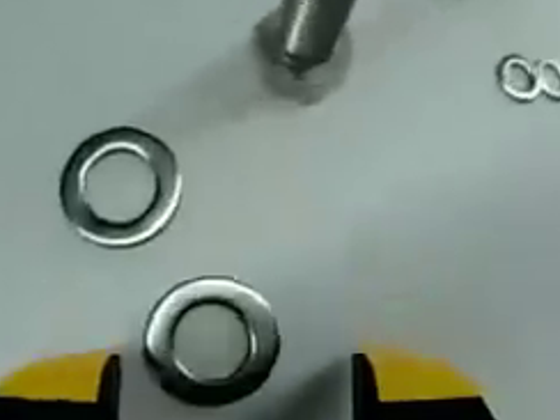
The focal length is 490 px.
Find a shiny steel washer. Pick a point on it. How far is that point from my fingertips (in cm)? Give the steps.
Where the fingertips would meet: pixel (219, 330), depth ≈ 12.4 cm
Shiny steel washer: pixel (113, 235), depth ≈ 13.5 cm
Ahead = object depth - fingertip depth = 13.5 - 12.4 = 1.1 cm
Right of the fingertips ≈ -3.0 cm
Down from the fingertips ≈ -2.4 cm
Distance = √(ahead² + right² + down²) = √(1.1² + (-3.0)² + (-2.4)²) = 4.0 cm
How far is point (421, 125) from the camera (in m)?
0.15
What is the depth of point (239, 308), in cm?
13.0
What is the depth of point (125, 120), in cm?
14.7
